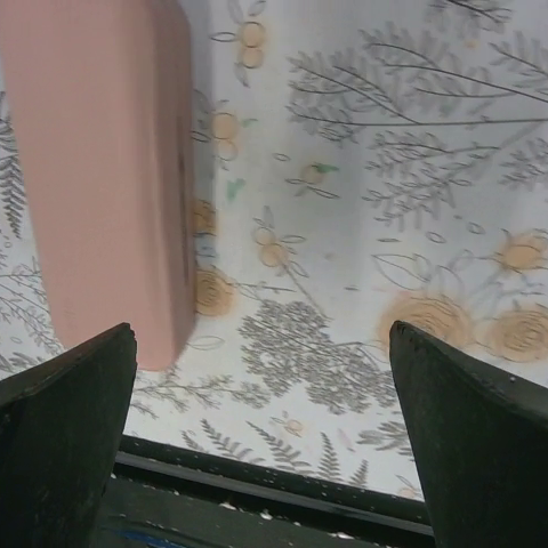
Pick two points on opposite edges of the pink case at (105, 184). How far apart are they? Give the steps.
Physical size ≈ 7.1 cm
Edge pixels: (26, 186), (192, 183)
Size in pixels = √((192 - 26)² + (186 - 183)²) = 166 px
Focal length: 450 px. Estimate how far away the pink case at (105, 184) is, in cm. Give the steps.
Distance from the camera = focal length × physical size / size in pixels = 450 × 7.1 / 166 = 19.2 cm
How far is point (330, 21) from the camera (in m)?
0.16
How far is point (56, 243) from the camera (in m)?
0.20
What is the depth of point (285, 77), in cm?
17.4
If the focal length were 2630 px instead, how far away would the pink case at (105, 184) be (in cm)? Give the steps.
Distance from the camera = focal length × physical size / size in pixels = 2630 × 7.1 / 166 = 112.5 cm
